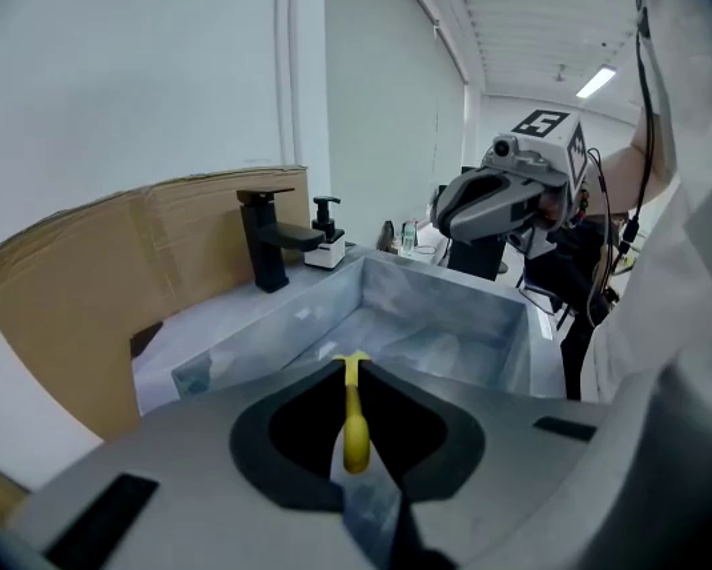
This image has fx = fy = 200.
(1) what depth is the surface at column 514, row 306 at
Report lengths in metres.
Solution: 0.304m.
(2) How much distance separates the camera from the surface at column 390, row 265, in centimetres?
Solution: 42.3cm.
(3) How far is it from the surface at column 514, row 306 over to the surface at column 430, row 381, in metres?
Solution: 0.334m.
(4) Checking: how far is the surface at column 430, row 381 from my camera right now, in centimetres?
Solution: 7.8cm.
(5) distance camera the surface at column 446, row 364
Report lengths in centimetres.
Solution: 34.8cm.
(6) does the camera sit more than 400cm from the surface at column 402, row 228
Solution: Nope.
